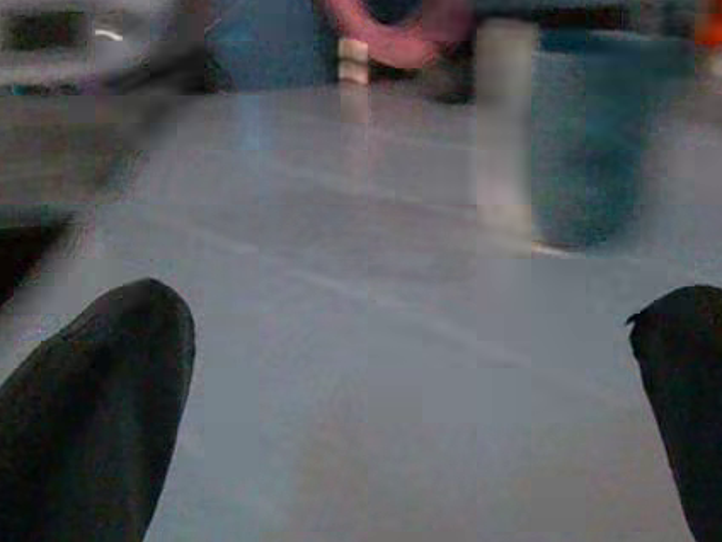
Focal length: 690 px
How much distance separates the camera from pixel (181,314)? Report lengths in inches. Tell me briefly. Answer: Roughly 4.0 inches.
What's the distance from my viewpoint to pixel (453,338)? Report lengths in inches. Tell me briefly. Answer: Close to 10.5 inches.
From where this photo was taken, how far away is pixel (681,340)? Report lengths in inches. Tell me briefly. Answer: Around 3.6 inches.
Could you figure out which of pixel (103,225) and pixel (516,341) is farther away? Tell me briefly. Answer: The more distant is pixel (103,225).
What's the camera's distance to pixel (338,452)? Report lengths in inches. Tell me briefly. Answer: Maybe 8.2 inches.
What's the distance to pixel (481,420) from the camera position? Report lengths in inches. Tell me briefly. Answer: Somewhere near 8.5 inches.
